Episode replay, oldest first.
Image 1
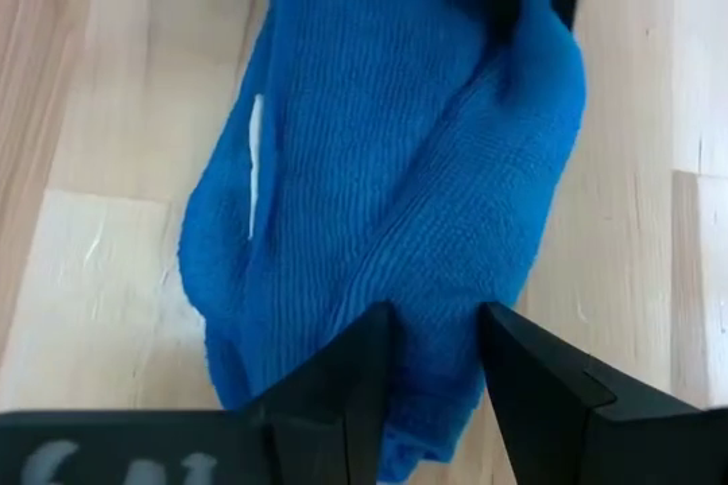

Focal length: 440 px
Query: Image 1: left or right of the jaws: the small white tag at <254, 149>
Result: Left
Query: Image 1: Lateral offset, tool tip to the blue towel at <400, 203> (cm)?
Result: Left by 0.8 centimeters
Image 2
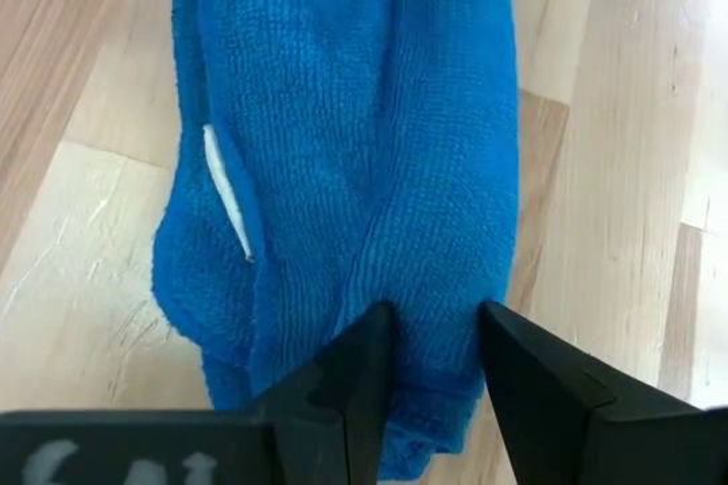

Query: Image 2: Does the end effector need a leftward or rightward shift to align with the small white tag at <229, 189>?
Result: Left
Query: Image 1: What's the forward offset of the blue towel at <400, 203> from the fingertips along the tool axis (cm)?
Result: 1.4 centimeters
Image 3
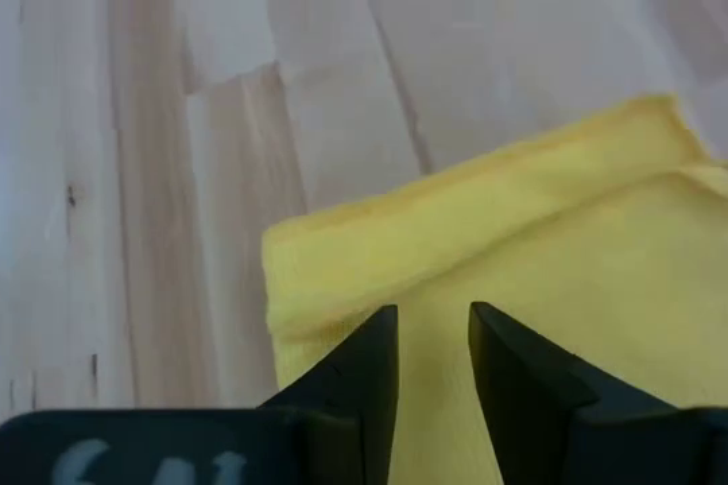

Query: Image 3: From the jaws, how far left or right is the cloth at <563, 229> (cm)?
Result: Right by 3.9 centimeters
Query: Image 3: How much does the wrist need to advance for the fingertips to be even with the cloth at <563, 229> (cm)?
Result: 2.3 centimeters
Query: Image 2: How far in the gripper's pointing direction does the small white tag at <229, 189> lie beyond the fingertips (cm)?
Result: 0.5 centimeters
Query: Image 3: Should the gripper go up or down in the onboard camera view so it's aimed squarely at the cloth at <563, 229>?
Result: Up
